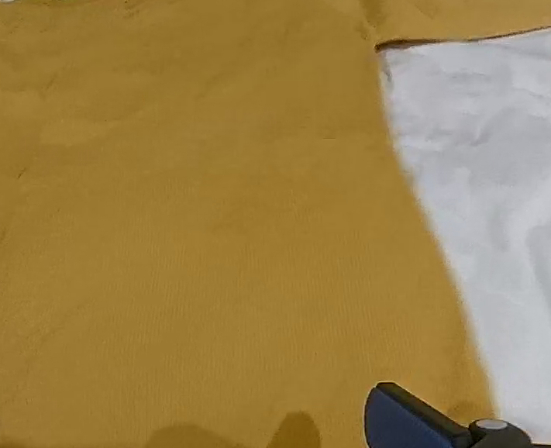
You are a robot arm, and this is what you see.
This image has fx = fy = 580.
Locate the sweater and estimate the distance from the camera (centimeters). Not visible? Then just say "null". (96,211), 24.2 cm
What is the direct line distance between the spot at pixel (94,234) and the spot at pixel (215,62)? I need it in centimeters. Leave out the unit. 13.6
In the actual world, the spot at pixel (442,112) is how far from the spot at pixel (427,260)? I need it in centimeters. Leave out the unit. 10.7
